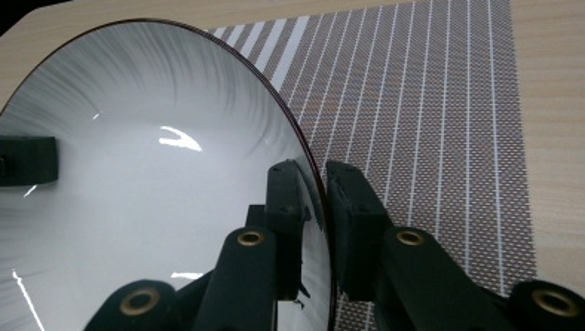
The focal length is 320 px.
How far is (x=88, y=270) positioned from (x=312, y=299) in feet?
0.436

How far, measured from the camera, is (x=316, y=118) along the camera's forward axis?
0.220 meters

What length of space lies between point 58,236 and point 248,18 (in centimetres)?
25.9

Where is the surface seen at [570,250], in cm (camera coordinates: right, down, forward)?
(11.6, 3.5, 13.7)

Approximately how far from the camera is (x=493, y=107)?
0.186m

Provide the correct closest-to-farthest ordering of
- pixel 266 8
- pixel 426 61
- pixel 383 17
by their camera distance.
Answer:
pixel 426 61
pixel 383 17
pixel 266 8

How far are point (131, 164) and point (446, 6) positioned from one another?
0.814 ft

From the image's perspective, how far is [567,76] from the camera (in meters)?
0.184

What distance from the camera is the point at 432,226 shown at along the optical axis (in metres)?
0.158

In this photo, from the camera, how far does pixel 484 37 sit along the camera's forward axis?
21.8cm

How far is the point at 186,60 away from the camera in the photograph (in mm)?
125

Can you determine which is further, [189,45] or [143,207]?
[143,207]

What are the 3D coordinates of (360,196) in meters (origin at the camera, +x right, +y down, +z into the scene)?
(0.017, 0.008, 0.080)

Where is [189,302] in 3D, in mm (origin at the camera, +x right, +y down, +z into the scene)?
(-20, 26, 61)

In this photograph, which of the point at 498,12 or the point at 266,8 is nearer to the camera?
the point at 498,12

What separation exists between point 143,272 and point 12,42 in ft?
1.939

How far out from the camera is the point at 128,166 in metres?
0.161

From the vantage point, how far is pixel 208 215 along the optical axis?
0.461ft

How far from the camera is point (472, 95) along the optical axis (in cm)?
19.5

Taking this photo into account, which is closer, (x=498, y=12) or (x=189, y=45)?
(x=189, y=45)

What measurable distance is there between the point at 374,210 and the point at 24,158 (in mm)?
160

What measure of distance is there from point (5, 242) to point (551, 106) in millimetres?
293

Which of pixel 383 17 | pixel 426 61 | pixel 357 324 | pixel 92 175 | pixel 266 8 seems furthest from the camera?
pixel 266 8
